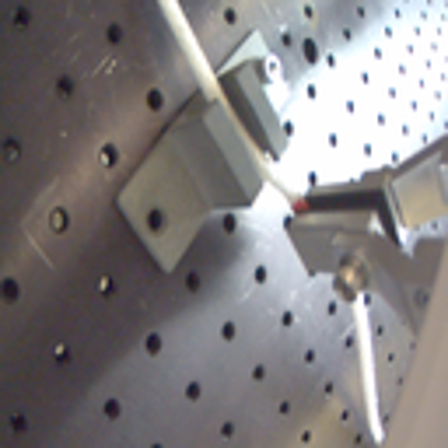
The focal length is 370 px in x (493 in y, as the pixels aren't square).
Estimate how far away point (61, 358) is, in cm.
12.0
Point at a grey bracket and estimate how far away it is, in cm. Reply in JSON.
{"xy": [201, 166], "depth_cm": 13.1}
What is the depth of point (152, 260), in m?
0.135
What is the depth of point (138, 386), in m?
0.131
